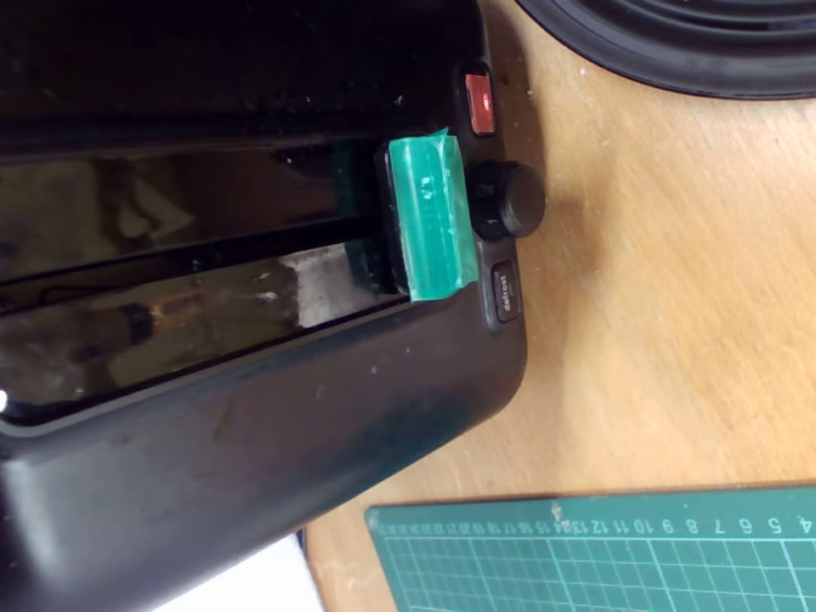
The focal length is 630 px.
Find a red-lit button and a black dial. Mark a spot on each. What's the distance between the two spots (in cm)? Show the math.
Red-lit button: at (478, 104), depth ~ 27.1 cm
Black dial: at (507, 201), depth ~ 26.0 cm
Difference across the image ~ 4.5 cm
Depth difference = 27.1 - 26.0 = 1.1 cm
Straight-line distance = sqrt(difference across the image**2 + depth difference**2) = sqrt(4.5**2 + 1.1**2) = 4.6 cm
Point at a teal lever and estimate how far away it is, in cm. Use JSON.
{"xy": [427, 218], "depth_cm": 23.4}
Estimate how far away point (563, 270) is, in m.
0.321
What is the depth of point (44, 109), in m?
0.158
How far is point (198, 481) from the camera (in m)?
0.191
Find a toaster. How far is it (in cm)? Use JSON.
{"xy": [230, 426], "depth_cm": 19.6}
